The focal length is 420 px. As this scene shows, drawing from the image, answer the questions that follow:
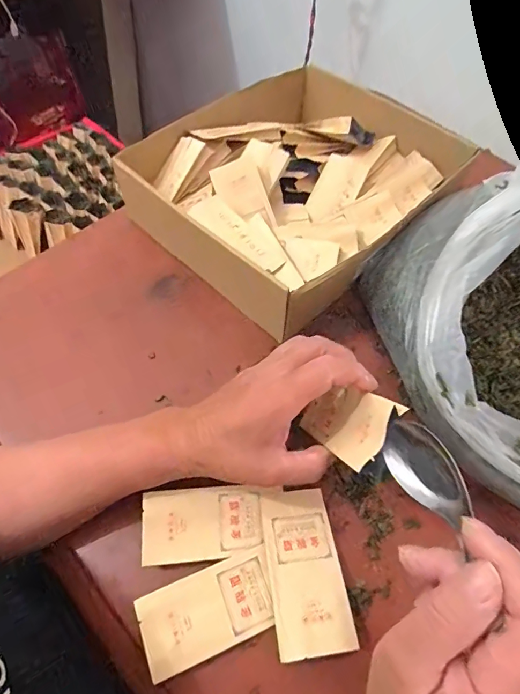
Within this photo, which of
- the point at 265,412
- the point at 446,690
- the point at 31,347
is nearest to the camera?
the point at 446,690

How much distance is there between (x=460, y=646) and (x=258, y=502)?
0.182m

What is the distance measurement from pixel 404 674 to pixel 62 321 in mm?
419

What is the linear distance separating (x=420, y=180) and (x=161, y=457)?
1.429ft

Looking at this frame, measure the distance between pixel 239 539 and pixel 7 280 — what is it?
37.8cm

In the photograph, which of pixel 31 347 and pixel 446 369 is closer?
pixel 446 369

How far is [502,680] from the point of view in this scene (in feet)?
0.542

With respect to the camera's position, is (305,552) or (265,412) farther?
(305,552)

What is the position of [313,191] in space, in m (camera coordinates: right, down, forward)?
(0.064, -0.187, 0.509)

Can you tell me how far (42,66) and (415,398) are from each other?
3.116 ft

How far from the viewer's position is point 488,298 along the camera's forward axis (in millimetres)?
362

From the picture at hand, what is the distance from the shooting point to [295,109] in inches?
22.68

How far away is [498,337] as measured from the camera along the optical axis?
361 mm

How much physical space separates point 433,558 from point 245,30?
112.6 cm

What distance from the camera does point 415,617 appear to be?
7.65 inches

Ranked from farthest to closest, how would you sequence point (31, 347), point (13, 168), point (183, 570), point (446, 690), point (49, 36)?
point (49, 36) → point (13, 168) → point (31, 347) → point (183, 570) → point (446, 690)

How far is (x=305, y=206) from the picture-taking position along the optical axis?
506 mm

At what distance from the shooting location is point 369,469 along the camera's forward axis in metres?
0.359

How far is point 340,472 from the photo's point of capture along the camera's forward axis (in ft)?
1.174

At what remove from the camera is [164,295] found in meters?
0.465

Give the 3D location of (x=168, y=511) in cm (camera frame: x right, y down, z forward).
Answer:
(-7.0, 12.6, 32.4)

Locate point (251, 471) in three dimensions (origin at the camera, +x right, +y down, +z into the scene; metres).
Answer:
(-0.006, 0.086, 0.293)

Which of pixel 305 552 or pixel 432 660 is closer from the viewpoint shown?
pixel 432 660
